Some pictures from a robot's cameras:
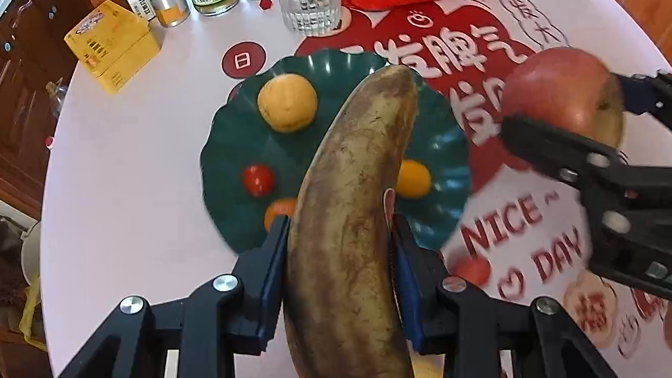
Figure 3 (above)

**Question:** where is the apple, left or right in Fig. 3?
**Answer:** right

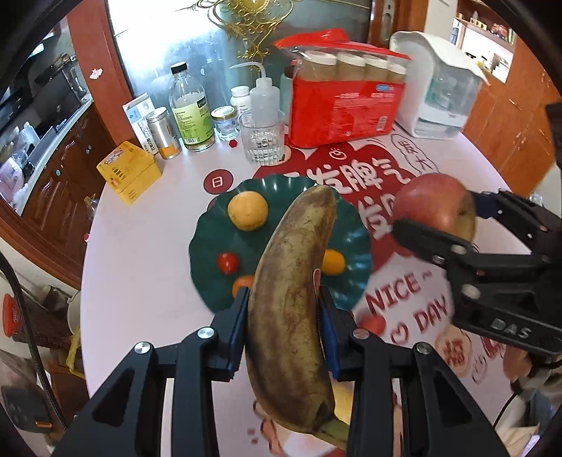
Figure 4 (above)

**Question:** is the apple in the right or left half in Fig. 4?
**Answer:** right

